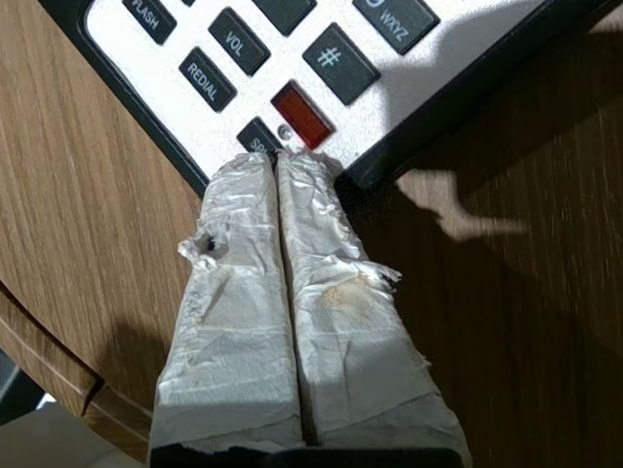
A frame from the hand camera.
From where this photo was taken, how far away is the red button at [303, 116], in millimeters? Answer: Maybe 129 mm.
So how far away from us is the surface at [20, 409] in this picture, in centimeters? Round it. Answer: Approximately 39 cm.
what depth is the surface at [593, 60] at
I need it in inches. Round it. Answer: Close to 6 in.
